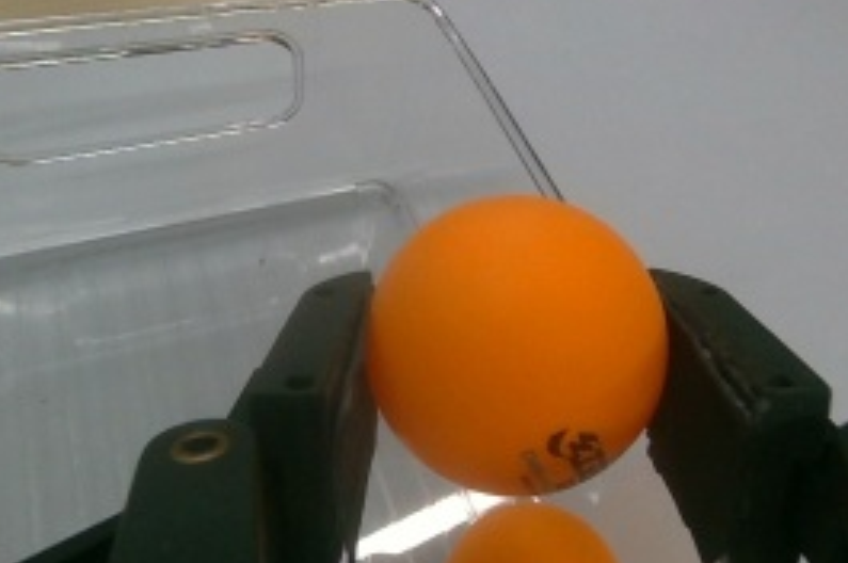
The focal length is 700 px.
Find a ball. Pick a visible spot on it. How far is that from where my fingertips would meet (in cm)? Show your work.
Where the fingertips would meet: pixel (501, 331), depth ≈ 11.4 cm
Ball: pixel (520, 324), depth ≈ 7.0 cm
Forward = object depth − fingertip depth = 7.0 − 11.4 = -4.4 cm
Right of the fingertips ≈ -0.2 cm
Down from the fingertips ≈ -0.3 cm
Straight-line distance = √(forward² + right² + down²) = √((-4.4)² + (-0.2)² + (-0.3)²) = 4.4 cm
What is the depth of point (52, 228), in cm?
21.9
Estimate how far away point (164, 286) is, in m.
0.214
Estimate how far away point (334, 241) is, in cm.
23.3
